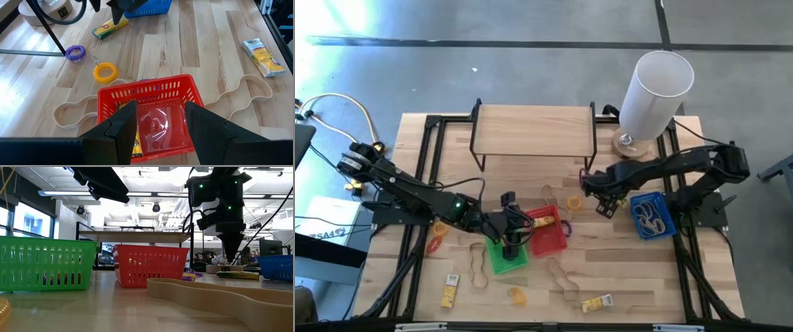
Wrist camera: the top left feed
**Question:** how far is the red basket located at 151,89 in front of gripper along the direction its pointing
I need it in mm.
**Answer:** ~137 mm

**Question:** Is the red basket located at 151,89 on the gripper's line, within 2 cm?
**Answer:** nope

